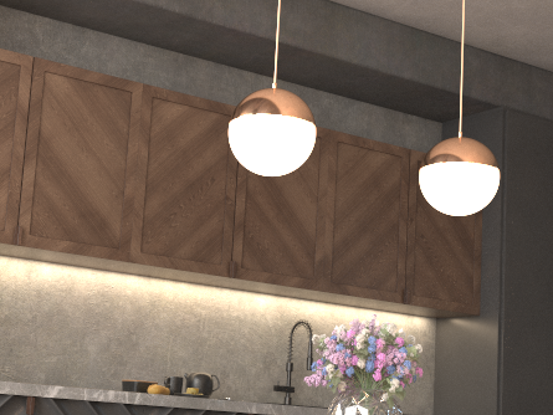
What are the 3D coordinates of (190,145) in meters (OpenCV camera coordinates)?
(-0.42, -0.30, 5.33)

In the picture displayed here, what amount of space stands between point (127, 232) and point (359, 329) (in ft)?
7.20

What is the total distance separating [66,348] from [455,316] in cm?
238

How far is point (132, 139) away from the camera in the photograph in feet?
16.9

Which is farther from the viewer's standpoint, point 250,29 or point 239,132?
point 250,29

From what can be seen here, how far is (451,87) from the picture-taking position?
6.23 metres

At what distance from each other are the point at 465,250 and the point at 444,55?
1103mm

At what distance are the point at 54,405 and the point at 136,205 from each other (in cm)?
108

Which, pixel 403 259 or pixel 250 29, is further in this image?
pixel 403 259

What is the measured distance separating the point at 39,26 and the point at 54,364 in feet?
5.40

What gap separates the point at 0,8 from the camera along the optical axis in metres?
5.21

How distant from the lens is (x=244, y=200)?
18.0ft

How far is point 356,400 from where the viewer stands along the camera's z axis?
299 centimetres

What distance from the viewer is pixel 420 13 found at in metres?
5.92

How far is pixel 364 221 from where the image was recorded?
19.4 ft

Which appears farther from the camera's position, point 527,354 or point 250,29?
point 527,354

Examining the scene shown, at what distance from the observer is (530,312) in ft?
20.8

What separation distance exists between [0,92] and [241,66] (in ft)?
5.19

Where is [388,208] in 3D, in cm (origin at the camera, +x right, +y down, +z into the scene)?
(60, 1, 603)

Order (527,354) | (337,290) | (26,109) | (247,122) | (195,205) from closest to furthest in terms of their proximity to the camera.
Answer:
(247,122) < (26,109) < (195,205) < (337,290) < (527,354)

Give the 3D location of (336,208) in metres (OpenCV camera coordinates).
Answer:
(0.31, 0.00, 5.82)

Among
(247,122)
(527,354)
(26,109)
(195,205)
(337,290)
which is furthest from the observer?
(527,354)

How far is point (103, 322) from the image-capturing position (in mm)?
5314
